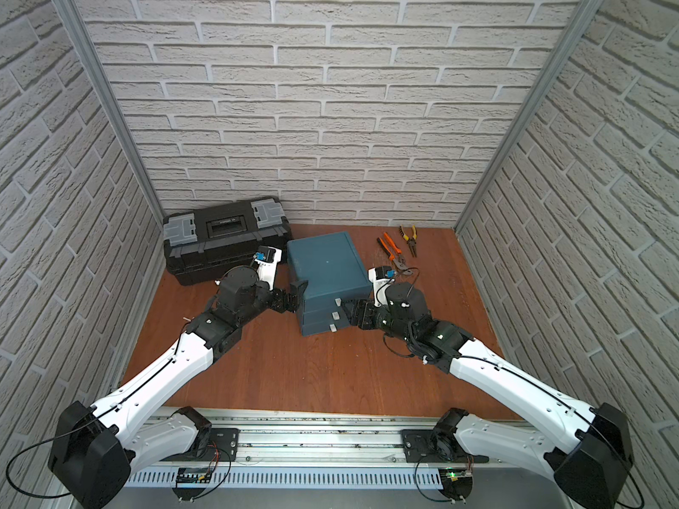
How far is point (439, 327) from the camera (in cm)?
57.8
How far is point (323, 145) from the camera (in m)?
1.004
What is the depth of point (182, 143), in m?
0.993
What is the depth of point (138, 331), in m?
0.964
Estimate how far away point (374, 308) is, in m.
0.691
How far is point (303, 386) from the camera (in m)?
0.854
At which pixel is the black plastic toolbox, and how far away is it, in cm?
(207, 245), 94.2 cm
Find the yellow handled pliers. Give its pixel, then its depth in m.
(411, 240), 1.188 m
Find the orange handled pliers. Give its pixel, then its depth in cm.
(400, 263), 111.7 cm
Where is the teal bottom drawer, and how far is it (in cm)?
(330, 325), 92.3 cm
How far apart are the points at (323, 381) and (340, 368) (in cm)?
6.4
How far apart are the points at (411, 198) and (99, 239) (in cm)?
104.3
